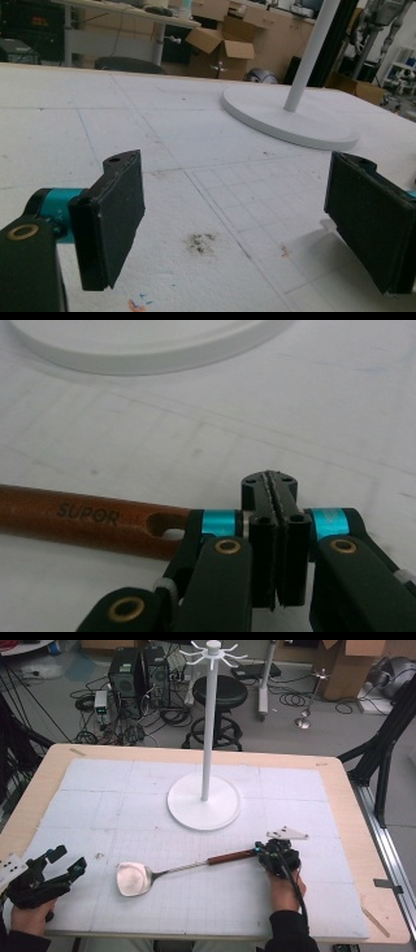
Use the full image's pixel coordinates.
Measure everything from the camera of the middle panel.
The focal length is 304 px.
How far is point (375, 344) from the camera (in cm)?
16.2
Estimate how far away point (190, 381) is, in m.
0.155
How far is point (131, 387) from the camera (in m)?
0.155
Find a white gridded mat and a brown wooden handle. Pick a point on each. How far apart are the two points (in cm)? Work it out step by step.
White gridded mat: at (393, 425), depth ≈ 13.3 cm
Brown wooden handle: at (52, 514), depth ≈ 10.2 cm
Gap in the image plane ≈ 13.7 cm
Depth gap = 13.3 - 10.2 = 3.1 cm
Straight-line distance = √(gap in the image plane² + depth gap²) = √(13.7² + 3.1²) = 14.0 cm
